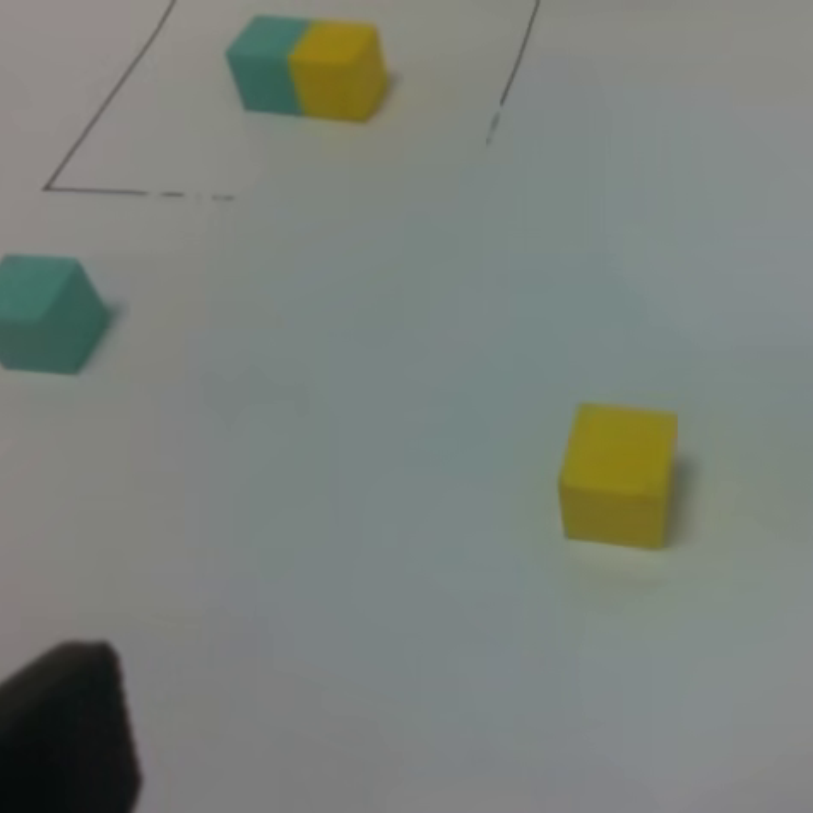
1. What advance is still needed to bring the fingertips level with the yellow cube? Use cm. A rough figure will do.
25
2. Looking at the gripper, is the yellow cube off to its left or its right?
right
